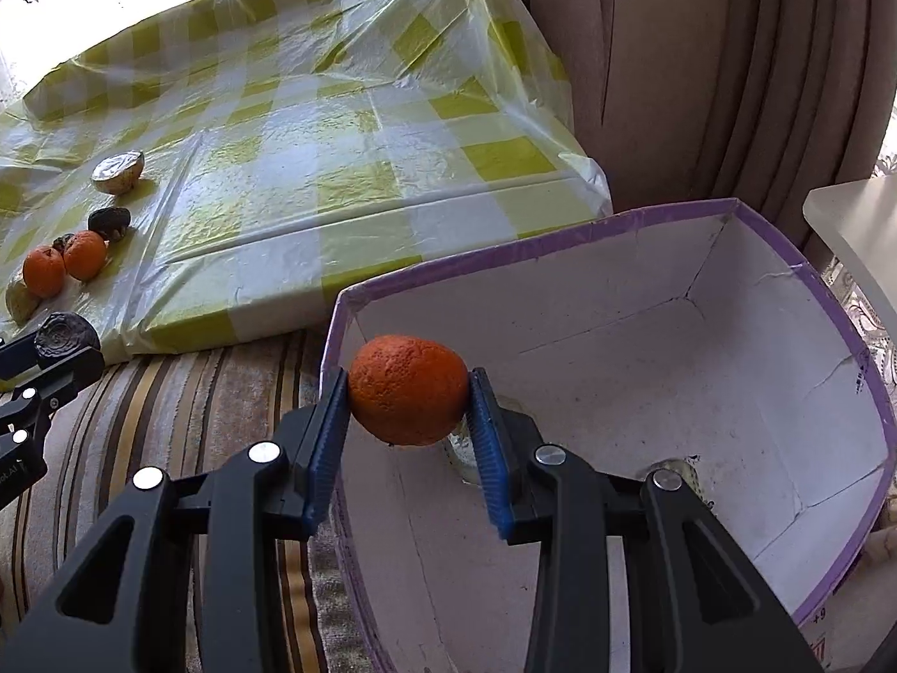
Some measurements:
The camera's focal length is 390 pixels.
**Which would the camera see as farther away: the orange @ (406,385) or the box? Answer in a sentence.**
The box is deeper.

**Let me know whether the orange @ (406,385) exceeds 2cm in width. Yes or no?**
Yes

